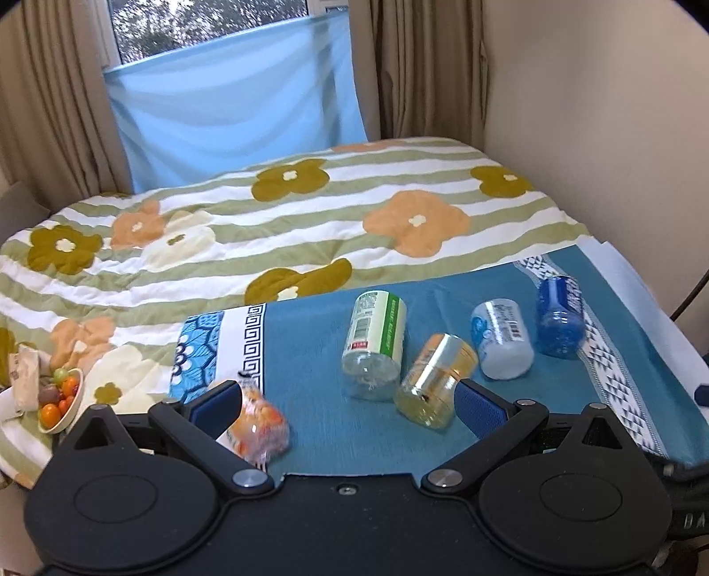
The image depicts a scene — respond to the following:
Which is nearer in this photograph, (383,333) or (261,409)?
(261,409)

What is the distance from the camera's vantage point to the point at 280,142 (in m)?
1.397

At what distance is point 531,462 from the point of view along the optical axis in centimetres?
6.1

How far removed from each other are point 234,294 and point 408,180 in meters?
0.653

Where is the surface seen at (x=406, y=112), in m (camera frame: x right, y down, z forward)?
(0.264, -0.879, 1.288)

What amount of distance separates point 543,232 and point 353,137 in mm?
1079

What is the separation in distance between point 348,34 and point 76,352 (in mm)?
1541

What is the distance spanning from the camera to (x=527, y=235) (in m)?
0.745

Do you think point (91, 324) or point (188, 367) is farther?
point (91, 324)

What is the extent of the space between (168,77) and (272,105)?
1.688ft

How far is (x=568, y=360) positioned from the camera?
35.3 cm

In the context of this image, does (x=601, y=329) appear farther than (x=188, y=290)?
No

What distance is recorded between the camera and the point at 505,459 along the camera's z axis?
0.223ft

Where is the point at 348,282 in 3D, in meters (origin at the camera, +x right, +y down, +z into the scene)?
(0.002, -0.057, 0.742)

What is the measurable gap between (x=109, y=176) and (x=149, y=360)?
112.0 centimetres

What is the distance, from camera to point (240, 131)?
1307 millimetres

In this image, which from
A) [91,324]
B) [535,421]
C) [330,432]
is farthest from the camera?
[91,324]

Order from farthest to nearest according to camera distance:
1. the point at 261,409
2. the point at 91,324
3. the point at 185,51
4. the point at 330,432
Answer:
1. the point at 185,51
2. the point at 91,324
3. the point at 330,432
4. the point at 261,409

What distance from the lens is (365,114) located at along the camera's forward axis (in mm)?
1325

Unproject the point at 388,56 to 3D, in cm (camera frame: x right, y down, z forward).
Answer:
(17.0, -105.7, 109.0)

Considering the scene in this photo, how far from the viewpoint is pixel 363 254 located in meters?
0.801

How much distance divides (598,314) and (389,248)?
0.527 m

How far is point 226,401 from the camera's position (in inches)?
4.87
